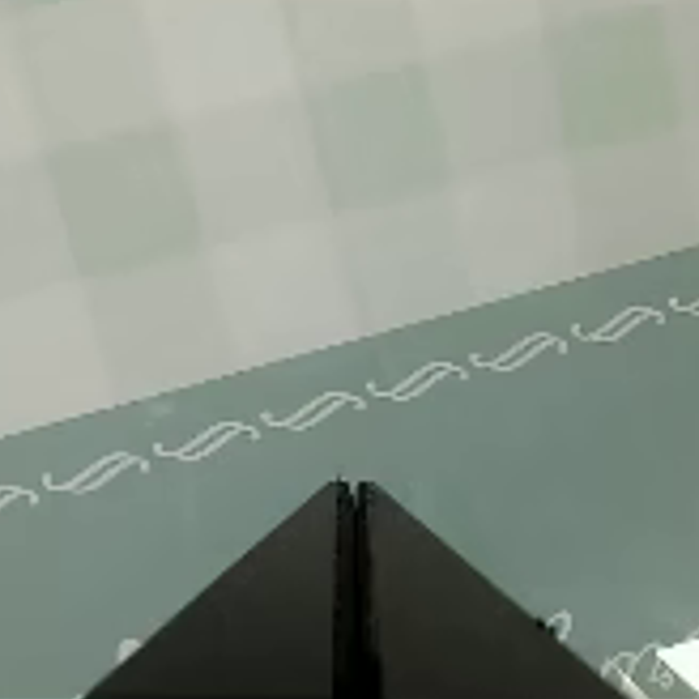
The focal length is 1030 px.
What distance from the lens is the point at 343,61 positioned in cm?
30.6

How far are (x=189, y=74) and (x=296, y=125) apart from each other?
0.03m

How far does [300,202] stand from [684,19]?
0.13m

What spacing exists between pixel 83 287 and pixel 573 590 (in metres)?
0.19

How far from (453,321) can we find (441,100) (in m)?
0.07

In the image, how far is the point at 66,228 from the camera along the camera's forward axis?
0.30 meters

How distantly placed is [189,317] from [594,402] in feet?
0.44

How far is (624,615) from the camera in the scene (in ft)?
1.14

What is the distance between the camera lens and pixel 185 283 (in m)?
0.31

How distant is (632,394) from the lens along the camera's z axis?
33.7 centimetres

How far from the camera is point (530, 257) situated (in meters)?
0.33

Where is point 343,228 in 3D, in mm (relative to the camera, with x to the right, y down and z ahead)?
(-2, -37, 314)

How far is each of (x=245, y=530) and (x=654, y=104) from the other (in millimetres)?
187

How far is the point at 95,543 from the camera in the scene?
316 millimetres

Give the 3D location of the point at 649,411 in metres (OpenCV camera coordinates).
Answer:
(0.100, 0.021, 0.339)

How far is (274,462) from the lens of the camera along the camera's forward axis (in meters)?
0.32

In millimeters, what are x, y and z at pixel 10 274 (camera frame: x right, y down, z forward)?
(-99, -22, 300)

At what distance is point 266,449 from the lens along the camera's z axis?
0.32 metres
